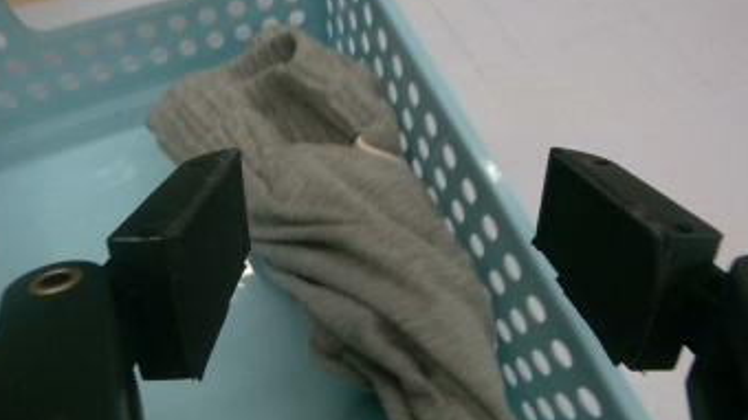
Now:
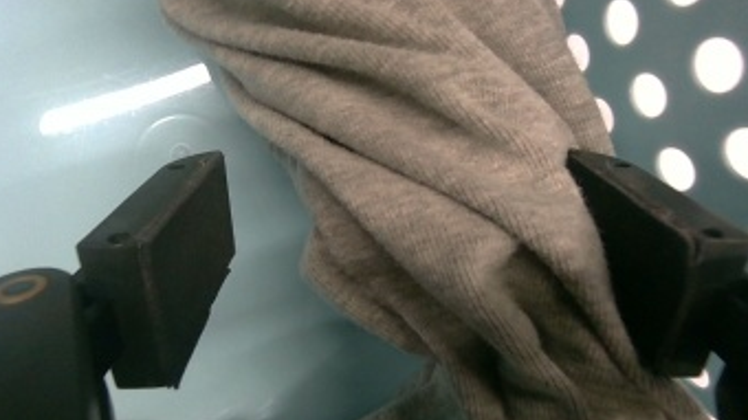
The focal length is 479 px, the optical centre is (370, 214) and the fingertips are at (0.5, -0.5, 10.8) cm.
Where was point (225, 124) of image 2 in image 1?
[261, 298]
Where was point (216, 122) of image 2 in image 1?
[256, 298]
